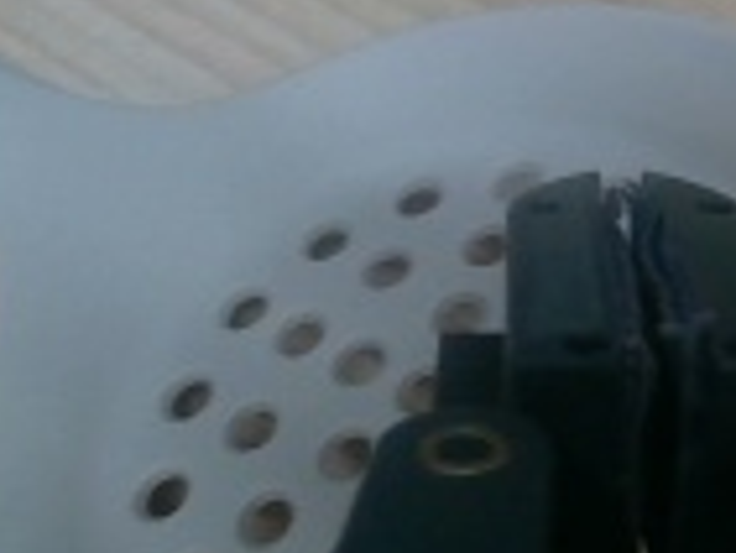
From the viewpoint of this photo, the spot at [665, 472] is 8.2 cm away.
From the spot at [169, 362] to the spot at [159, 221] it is 2.2 cm.
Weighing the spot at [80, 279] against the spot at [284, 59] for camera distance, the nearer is the spot at [80, 279].
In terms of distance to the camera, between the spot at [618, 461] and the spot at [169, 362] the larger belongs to the spot at [169, 362].
